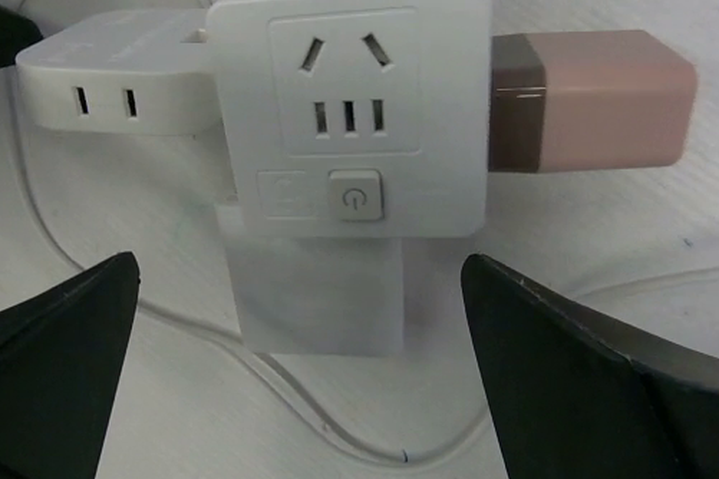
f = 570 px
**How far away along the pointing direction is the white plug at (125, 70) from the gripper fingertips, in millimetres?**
roughly 24 mm

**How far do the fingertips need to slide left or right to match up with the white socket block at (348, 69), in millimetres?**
10 mm right

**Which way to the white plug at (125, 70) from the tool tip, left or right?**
left

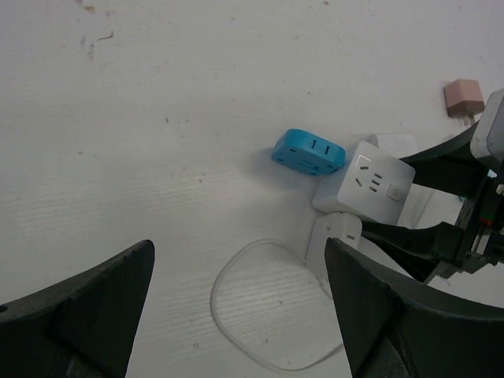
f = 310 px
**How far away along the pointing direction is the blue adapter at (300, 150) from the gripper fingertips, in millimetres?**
roughly 113 mm

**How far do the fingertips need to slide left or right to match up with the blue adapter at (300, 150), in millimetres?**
45 mm right

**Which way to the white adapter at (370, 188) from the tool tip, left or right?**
right

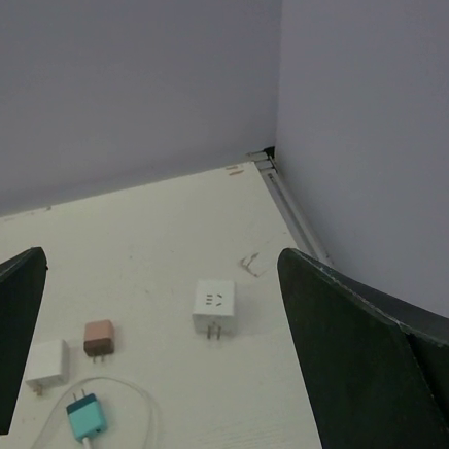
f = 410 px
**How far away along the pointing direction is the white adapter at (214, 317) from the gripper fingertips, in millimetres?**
roughly 160 mm

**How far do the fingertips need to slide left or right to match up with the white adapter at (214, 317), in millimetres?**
70 mm right

